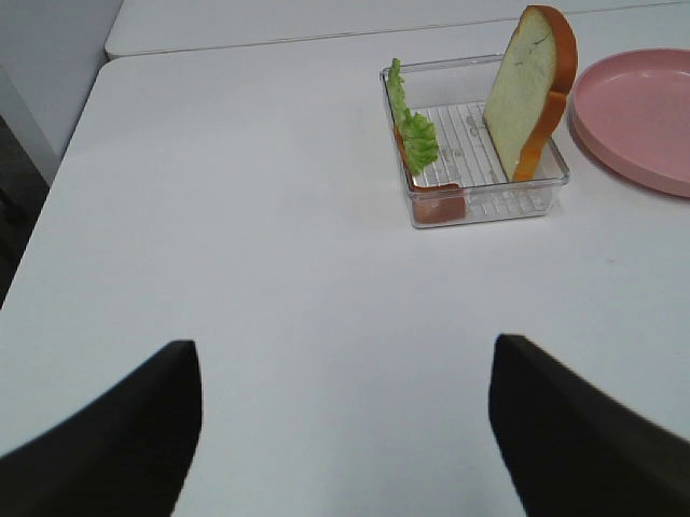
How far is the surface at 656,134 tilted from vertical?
approx. 89°
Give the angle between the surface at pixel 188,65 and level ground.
approx. 0°
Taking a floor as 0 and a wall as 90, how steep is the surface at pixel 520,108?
approx. 82°
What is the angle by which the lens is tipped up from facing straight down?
approx. 38°
